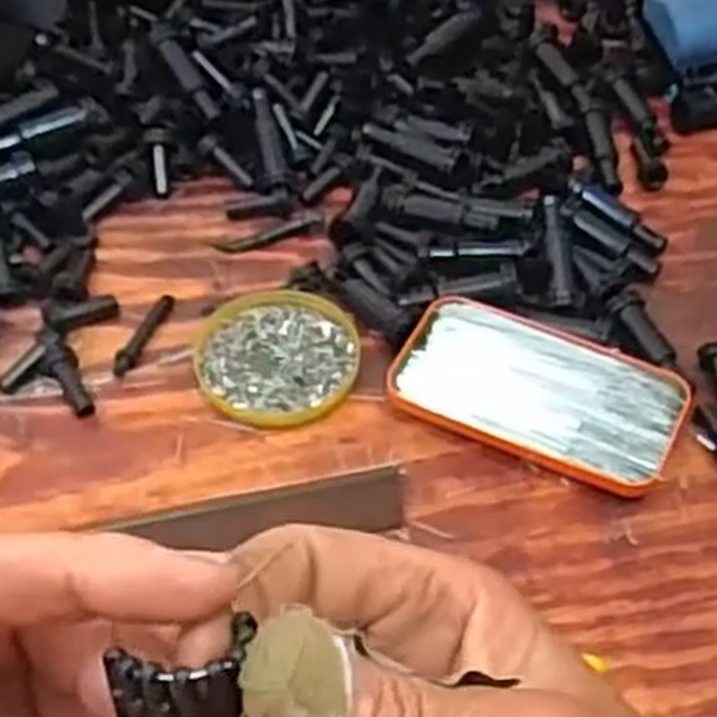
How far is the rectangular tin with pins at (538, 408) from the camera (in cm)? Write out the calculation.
Edges: (403, 345), (674, 447)
True span ≈ 14.8 cm
Span in the image = √((674 - 403)² + (447 - 345)²) = 290 px
Focal length ≈ 1100 px
Distance = focal length · true span / span in the image = 1100 · 14.8 / 290 = 56.1 cm
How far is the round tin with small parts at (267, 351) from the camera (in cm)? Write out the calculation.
Edges: (192, 356), (361, 356)
True span ≈ 8.9 cm
Span in the image = 361 - 192 = 169 px
Distance = focal length · true span / span in the image = 1100 · 8.9 / 169 = 57.9 cm
